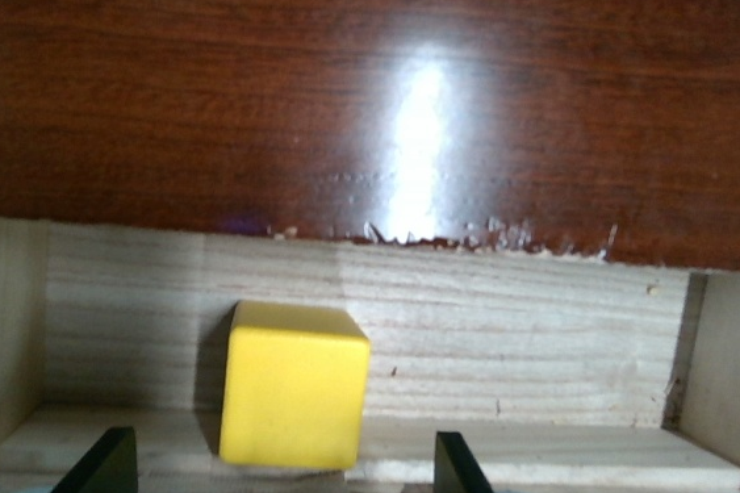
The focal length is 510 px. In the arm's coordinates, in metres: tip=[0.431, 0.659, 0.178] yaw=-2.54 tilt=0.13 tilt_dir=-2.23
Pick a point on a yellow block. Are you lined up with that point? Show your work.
Yellow block: pixel (296, 358)
Spot straight below the gripper: (287, 426)
Error right in the picture ≈ 0.003 m
Error up in the picture ≈ 0.024 m
Picture right, in the arm's axes = (cos(yaw), sin(yaw)) = (cos(-2.54), sin(-2.54)) = (-0.824, -0.566)
Picture up, in the arm's axes = (-sin(yaw), cos(yaw)) = (0.566, -0.824)
Move = error right × picture right + error up × picture up = 0.003 × (-0.824, -0.566) + 0.024 × (0.566, -0.824) = (0.011, -0.021) m
Goal = tip + move = (0.431, 0.659) + (0.011, -0.021) = (0.442, 0.638) m
Length of the move = √(0.011² + (-0.021)²) = 0.024 m
Lined up (within 0.02 m)? 0.024 ≥ 0.02, so no
